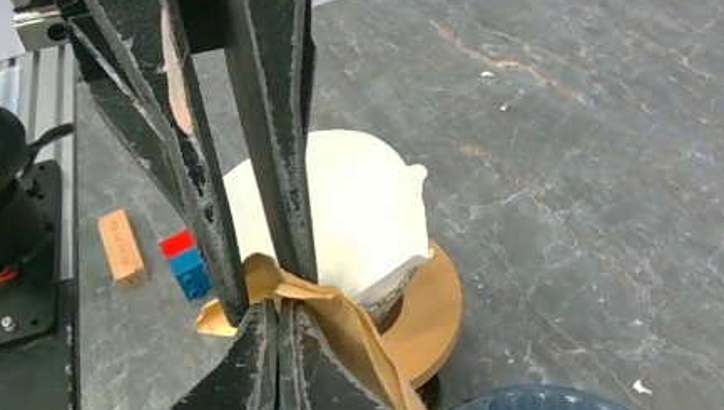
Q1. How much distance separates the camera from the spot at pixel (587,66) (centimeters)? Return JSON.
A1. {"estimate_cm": 64.6}

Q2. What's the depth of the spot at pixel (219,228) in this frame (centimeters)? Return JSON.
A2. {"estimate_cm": 13.9}

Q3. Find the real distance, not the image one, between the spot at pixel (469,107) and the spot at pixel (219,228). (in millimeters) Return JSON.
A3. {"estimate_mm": 513}

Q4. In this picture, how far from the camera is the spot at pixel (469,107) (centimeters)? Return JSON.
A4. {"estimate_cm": 63.1}

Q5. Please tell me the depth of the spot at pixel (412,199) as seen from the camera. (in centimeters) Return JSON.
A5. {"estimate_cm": 33.0}

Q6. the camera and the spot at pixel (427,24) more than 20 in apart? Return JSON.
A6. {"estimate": true}

